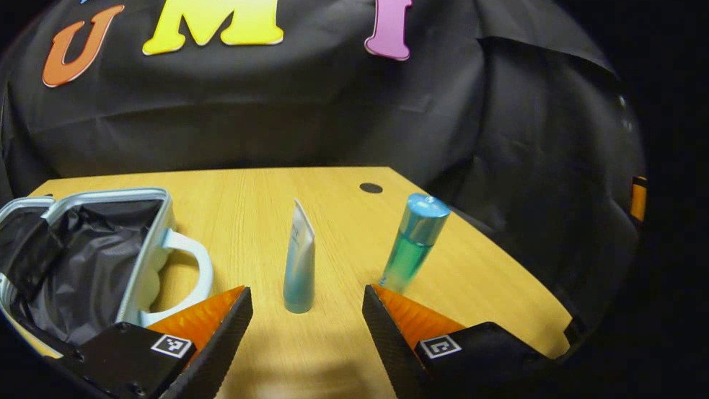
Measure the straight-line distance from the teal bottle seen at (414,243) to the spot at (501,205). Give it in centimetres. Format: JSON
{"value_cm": 61.5}
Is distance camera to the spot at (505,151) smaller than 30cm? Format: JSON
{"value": false}
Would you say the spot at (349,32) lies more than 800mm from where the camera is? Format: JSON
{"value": false}
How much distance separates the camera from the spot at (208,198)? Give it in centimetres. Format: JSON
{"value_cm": 35.5}
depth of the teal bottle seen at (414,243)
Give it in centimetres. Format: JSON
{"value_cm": 18.4}
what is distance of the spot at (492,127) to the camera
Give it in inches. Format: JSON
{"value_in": 23.9}
